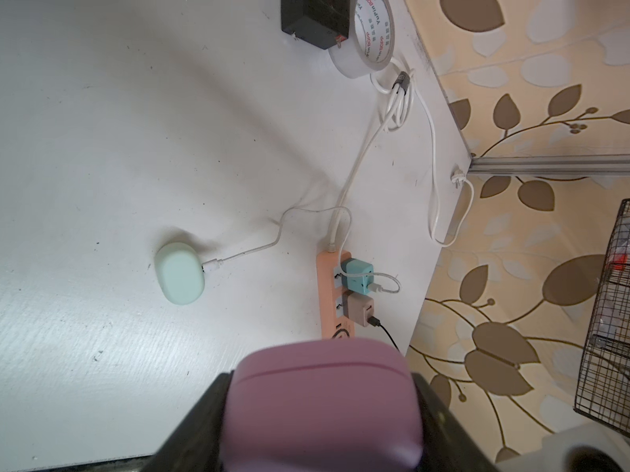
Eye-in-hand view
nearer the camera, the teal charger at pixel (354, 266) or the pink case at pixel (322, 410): pink case
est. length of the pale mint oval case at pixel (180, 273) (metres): 0.06
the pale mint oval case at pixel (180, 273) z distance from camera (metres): 0.26
